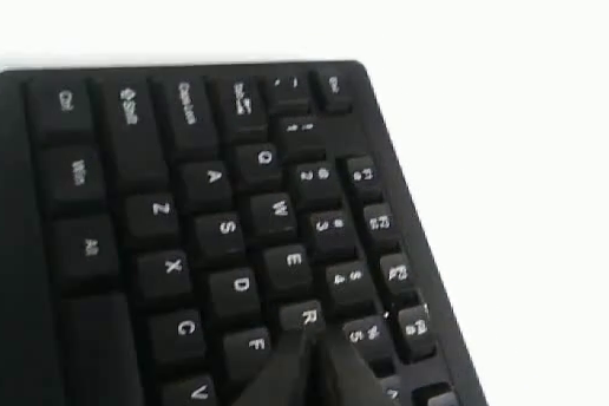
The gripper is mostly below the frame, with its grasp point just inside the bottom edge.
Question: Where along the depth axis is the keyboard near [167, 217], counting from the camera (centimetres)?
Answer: 18.0

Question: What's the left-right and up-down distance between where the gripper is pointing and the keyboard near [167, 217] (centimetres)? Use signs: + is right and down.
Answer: [-4.4, -1.7]

